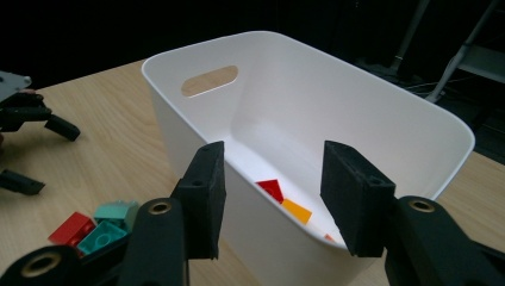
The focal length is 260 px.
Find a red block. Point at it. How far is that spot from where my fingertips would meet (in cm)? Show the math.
Where the fingertips would meet: pixel (272, 158), depth ≈ 11.2 cm
Red block: pixel (78, 225), depth ≈ 24.5 cm
Forward = object depth - fingertip depth = 24.5 - 11.2 = 13.3 cm
Right of the fingertips ≈ -17.5 cm
Down from the fingertips ≈ 7.3 cm
Distance = √(forward² + right² + down²) = √(13.3² + (-17.5)² + 7.3²) = 23.2 cm
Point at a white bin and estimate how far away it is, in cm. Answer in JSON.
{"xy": [300, 99], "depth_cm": 33.4}
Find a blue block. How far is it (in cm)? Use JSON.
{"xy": [106, 234], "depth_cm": 25.2}
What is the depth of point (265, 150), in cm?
37.4
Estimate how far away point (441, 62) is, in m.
1.825
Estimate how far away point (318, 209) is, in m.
0.309
